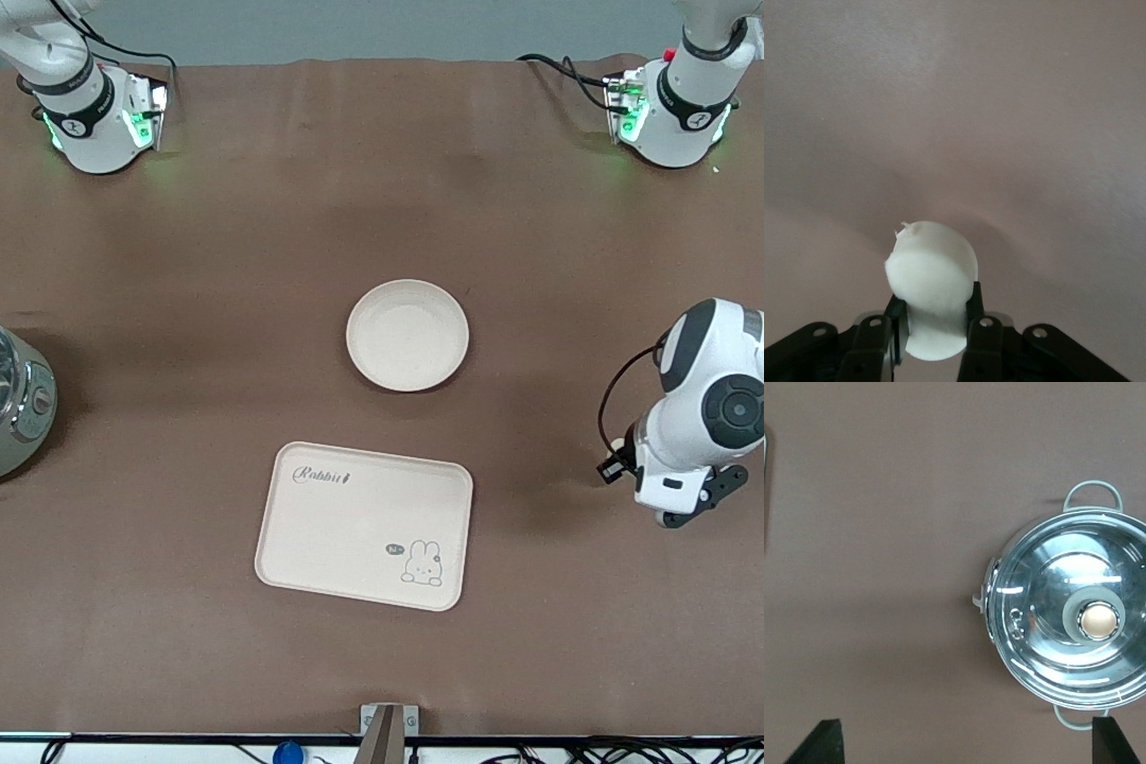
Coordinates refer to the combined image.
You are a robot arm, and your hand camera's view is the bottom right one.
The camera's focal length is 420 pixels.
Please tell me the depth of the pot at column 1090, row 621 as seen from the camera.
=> around 0.453 metres
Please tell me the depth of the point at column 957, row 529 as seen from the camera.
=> around 0.633 metres
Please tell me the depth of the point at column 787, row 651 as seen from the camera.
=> around 0.686 metres
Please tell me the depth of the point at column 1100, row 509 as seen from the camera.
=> around 0.487 metres
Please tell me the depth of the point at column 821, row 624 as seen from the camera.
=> around 0.675 metres
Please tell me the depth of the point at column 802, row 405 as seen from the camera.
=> around 0.648 metres
